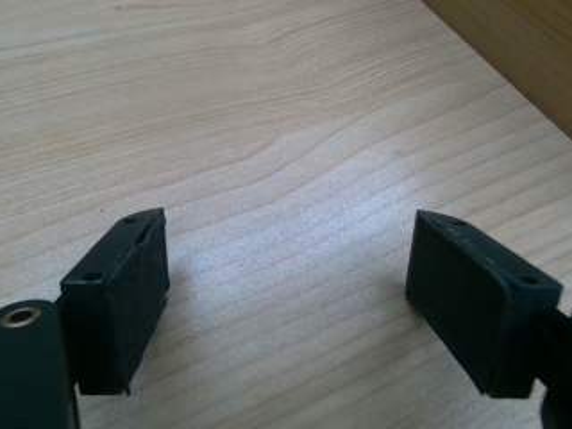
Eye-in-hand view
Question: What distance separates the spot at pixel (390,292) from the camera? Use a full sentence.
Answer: In this image, the depth of the spot at pixel (390,292) is roughly 11.1 centimetres.

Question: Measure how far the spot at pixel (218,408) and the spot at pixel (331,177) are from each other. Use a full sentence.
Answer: distance from the spot at pixel (218,408) to the spot at pixel (331,177) is roughly 7.6 centimetres

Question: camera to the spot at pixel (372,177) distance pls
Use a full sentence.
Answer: The z-distance from the camera to the spot at pixel (372,177) is 13.0 centimetres.

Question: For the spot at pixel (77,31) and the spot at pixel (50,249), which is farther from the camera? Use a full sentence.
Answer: Between the spot at pixel (77,31) and the spot at pixel (50,249), the object deeper in the scene is the spot at pixel (77,31).

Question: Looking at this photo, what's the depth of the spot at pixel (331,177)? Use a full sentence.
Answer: The camera's distance to the spot at pixel (331,177) comes out to 12.8 centimetres.

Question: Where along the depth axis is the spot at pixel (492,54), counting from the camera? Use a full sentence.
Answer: Looking through the camera, the spot at pixel (492,54) is about 15.8 centimetres away.

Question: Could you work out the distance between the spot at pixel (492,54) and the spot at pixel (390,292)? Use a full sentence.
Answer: A string stretched from the spot at pixel (492,54) to the spot at pixel (390,292) would measure 10.9 centimetres.

